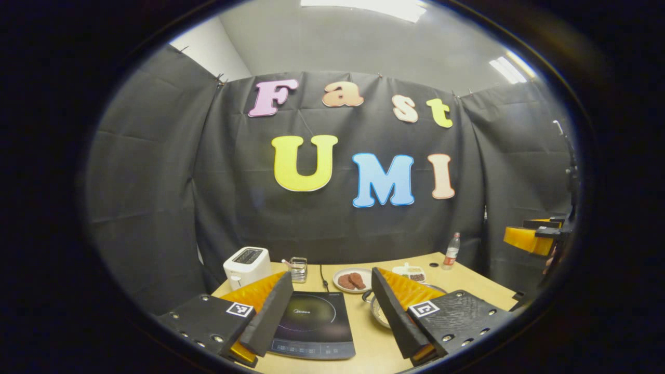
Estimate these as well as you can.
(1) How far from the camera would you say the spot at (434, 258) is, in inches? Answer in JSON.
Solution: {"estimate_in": 30.7}
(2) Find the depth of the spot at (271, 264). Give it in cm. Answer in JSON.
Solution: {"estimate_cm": 71.6}
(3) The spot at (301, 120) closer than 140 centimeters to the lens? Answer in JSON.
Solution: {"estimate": true}
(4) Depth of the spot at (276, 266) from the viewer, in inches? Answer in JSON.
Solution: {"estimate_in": 27.6}
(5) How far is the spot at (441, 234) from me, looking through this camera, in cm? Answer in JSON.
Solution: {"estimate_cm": 83.0}
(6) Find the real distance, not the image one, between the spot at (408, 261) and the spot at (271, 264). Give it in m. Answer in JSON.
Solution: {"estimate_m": 0.737}
